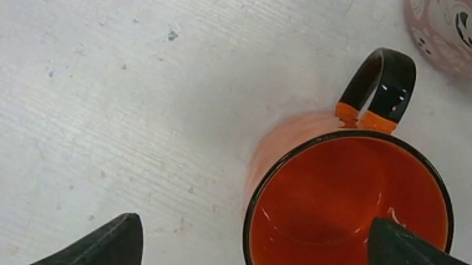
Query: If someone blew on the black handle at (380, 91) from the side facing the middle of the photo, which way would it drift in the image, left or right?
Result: Right.
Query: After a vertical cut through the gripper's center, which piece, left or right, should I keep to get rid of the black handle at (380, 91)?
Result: Left.
